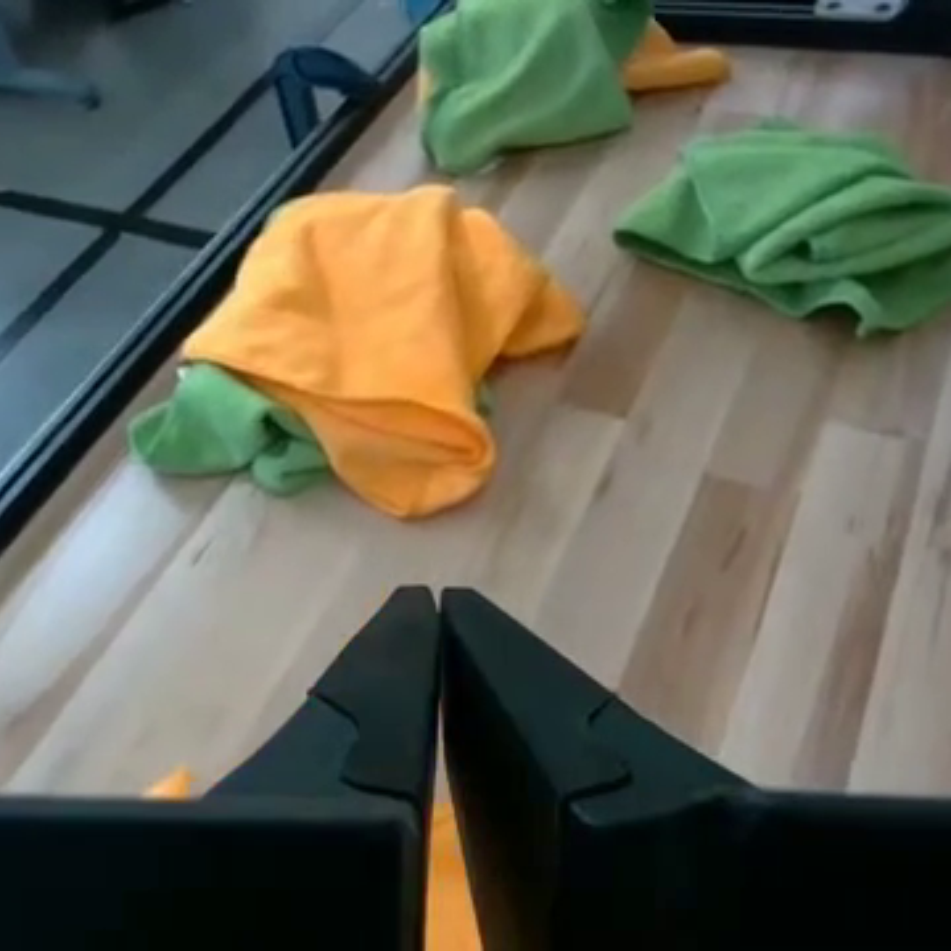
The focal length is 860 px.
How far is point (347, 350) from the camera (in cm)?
45.9
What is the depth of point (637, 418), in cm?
43.6
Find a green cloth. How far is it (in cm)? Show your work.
Pixel: (791, 212)
Opposite edges: (779, 308), (847, 136)
Size in pixels = sqrt((847 - 779)^2 + (308 - 136)^2) = 185 px
Actual size ≈ 10.4 cm
Distance = focal length * actual size / size in pixels = 860 * 10.4 / 185 = 48.3 cm
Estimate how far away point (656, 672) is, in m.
0.354
